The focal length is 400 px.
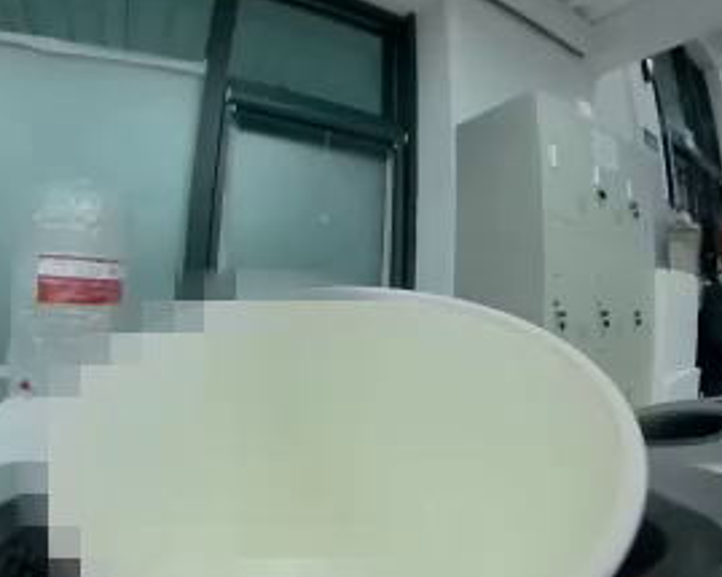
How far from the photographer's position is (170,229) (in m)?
1.342

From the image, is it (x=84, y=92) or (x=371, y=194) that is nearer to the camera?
(x=84, y=92)

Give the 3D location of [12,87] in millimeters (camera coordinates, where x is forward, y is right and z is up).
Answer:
(1015, -1206, 679)

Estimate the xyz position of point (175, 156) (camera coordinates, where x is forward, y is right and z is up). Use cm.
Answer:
(133.9, -67.4, 47.5)

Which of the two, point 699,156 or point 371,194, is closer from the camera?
point 371,194

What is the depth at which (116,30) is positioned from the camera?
124.6cm

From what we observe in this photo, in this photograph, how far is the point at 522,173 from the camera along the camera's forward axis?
126.9 centimetres

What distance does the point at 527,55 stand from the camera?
187.1cm

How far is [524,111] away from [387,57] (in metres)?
0.953

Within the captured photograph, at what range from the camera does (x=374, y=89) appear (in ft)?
6.087

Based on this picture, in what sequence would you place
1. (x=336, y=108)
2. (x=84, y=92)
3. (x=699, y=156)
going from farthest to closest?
1. (x=699, y=156)
2. (x=336, y=108)
3. (x=84, y=92)

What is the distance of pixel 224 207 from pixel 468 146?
0.959m

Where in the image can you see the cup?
(363, 479)

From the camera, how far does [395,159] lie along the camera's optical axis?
5.812 feet

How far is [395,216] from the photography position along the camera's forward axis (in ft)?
5.802

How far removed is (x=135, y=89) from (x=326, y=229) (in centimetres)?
92.3

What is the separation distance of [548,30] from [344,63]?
1228 mm

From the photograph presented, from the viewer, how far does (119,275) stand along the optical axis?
806 millimetres
